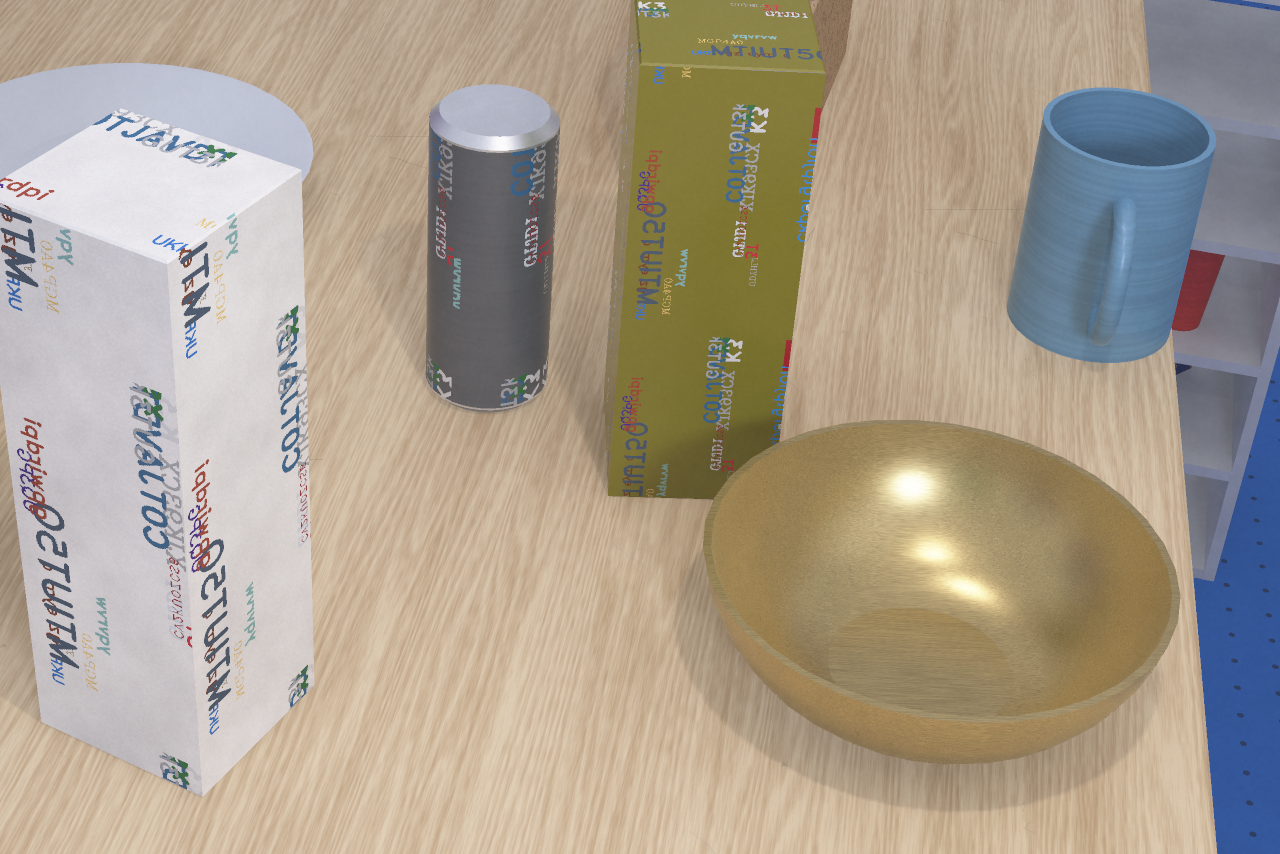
The camera is separated from the mug near <1109, 223> by 98.4 centimetres.
In this image, the depth of the spot at pixel <181, 79> is roughly 115.6 centimetres.
The estimated depth of the box near <159, 440> from the camera is 68.1 centimetres.
Depth-wise, of the spot at pixel <432, 59> and the can near <490, 245>, the nearer is the can near <490, 245>.
